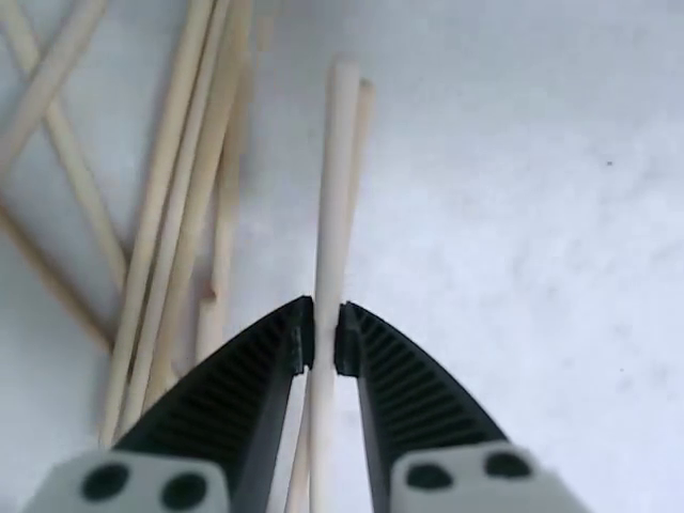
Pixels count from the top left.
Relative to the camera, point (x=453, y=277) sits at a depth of 15 cm.
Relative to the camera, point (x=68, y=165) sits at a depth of 14 cm.
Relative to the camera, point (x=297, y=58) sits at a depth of 13 cm.
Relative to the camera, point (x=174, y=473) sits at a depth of 7 cm.
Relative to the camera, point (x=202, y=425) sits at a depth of 9 cm.
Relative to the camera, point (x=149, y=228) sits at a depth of 15 cm.
